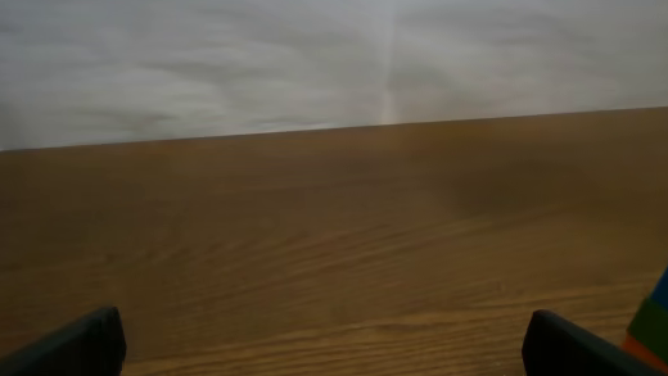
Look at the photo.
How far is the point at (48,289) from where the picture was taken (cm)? Close to 34.2 cm.
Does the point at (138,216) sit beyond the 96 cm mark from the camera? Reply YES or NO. NO
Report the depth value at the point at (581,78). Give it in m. I'd say 0.728 m.
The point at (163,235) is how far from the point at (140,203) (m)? Approximately 0.073 m.
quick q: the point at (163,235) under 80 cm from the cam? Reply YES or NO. YES
